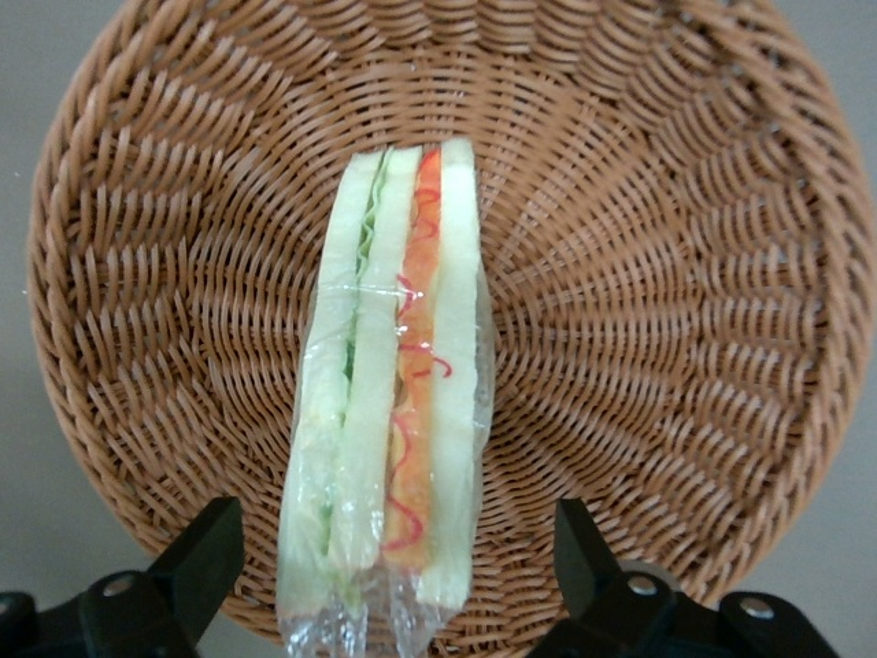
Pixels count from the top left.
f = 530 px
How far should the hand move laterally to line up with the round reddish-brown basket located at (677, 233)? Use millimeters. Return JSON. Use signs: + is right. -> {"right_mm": 107}
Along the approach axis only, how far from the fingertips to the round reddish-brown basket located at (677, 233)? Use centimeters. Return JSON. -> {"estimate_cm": 6.2}
